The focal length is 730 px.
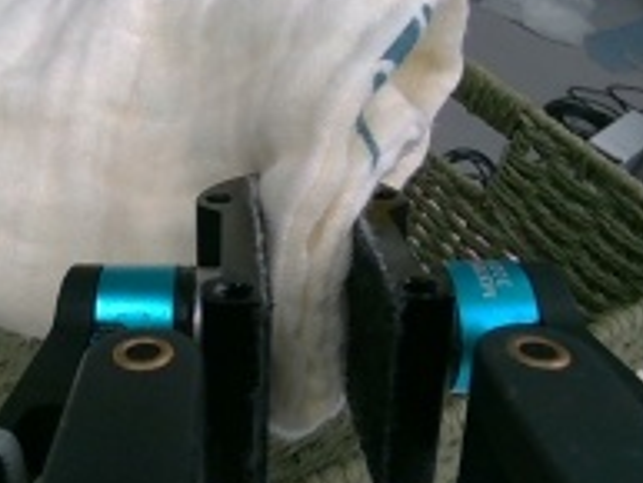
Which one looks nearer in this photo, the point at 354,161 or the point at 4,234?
the point at 354,161

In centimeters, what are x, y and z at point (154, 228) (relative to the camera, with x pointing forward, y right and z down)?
(12.5, -2.9, -0.2)

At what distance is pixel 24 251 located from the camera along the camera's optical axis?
0.128 metres

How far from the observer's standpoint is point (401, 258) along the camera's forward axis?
8.5 centimetres

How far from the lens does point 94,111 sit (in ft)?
0.402

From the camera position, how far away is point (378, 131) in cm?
9.9

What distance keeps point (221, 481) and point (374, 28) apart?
0.202 ft

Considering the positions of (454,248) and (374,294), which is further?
(454,248)

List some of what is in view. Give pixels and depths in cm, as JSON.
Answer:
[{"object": "cloth", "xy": [18, 148], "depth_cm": 12.3}]

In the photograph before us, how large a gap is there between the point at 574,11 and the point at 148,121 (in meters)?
2.434

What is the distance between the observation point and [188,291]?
0.080 m

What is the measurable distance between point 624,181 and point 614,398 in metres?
0.231

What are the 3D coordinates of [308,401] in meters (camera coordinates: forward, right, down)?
(0.100, -0.002, 0.022)

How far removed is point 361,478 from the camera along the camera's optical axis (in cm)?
17.0

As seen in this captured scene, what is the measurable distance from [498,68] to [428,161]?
1.770m

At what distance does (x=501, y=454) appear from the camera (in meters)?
0.066

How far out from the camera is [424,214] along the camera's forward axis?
358 mm

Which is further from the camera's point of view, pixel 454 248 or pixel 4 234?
pixel 454 248
